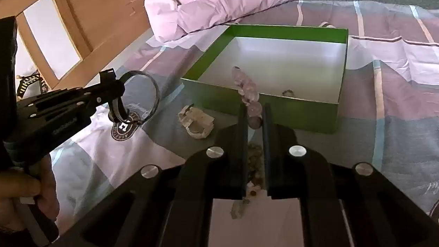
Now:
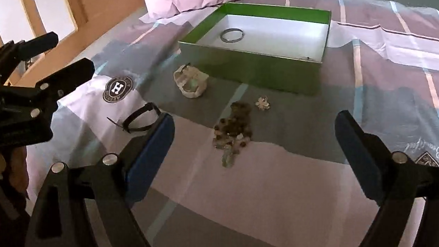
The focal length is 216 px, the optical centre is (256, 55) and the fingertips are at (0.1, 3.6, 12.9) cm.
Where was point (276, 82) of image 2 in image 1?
[290, 120]
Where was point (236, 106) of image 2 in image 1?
[248, 148]
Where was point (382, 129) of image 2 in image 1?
[404, 169]
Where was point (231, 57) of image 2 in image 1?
[238, 96]
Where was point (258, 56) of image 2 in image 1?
[269, 97]
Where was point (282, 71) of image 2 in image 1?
[297, 110]
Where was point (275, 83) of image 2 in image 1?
[290, 120]
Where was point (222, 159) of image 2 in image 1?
[232, 210]
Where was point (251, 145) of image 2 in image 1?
[262, 194]
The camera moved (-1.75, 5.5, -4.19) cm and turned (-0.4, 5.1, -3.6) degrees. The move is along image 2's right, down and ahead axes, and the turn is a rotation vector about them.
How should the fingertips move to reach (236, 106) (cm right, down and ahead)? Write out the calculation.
In image 1: (248, 148)
Lens distortion: too large to triangulate
Depth ≈ 34.7 cm
Right of the camera ≈ -3.3 cm
Down from the camera ≈ 8.5 cm
Offset = (right, down, depth) − fingertips = (-3.3, 8.5, 34.7) − (0.1, 3.6, 12.9) = (-3.4, 4.9, 21.8) cm
Would closing now pinch that exact spot? no
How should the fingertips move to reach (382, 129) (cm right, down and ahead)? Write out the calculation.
In image 1: (404, 169)
Lens distortion: too large to triangulate
Depth ≈ 27.4 cm
Right of the camera ≈ 19.2 cm
Down from the camera ≈ 11.3 cm
Offset = (right, down, depth) − fingertips = (19.2, 11.3, 27.4) − (0.1, 3.6, 12.9) = (19.1, 7.7, 14.5) cm
Would closing now pinch that exact spot? no
